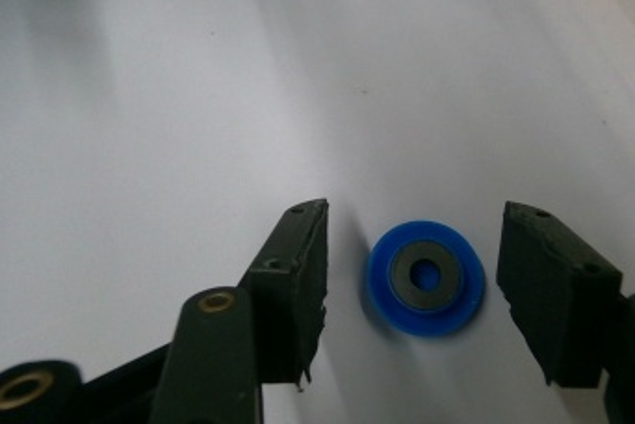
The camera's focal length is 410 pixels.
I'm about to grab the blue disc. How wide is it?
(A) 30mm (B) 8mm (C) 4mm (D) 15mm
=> A
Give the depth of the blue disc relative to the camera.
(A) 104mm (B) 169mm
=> A
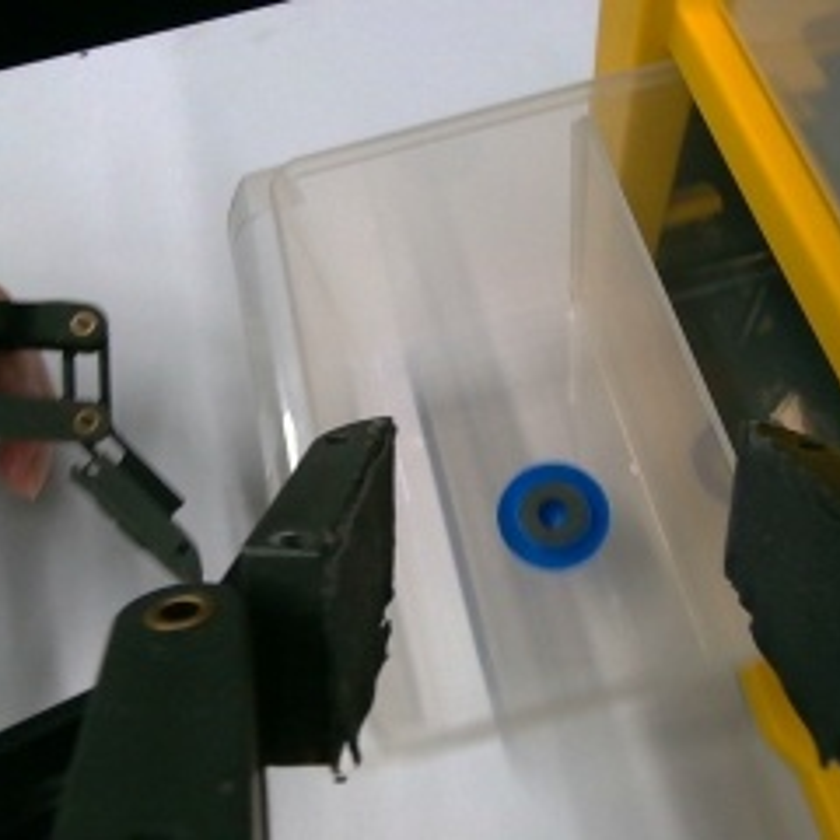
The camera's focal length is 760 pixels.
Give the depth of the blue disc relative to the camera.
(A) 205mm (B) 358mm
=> A
